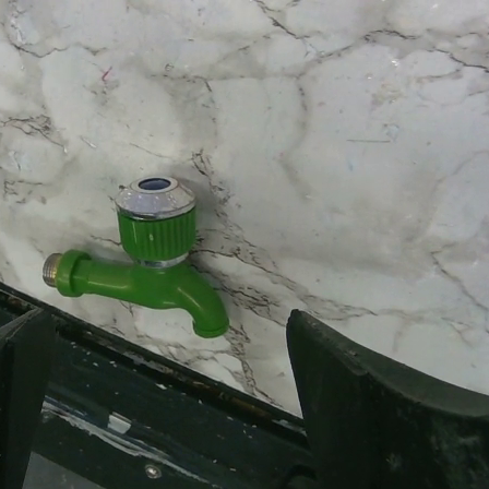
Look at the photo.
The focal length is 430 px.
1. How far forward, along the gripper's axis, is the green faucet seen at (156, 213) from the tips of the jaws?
~0.057m.
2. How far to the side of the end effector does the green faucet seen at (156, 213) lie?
0.007m to the left.
